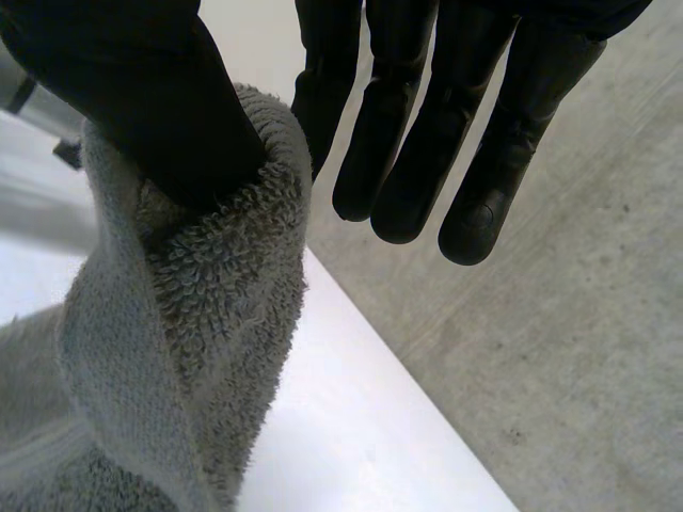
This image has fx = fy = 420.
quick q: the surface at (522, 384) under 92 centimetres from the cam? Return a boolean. True
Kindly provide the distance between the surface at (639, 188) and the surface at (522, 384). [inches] Close to 13.2 inches.
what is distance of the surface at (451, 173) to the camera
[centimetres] 74.7 centimetres from the camera.
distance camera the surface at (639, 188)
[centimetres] About 59.3 centimetres from the camera.
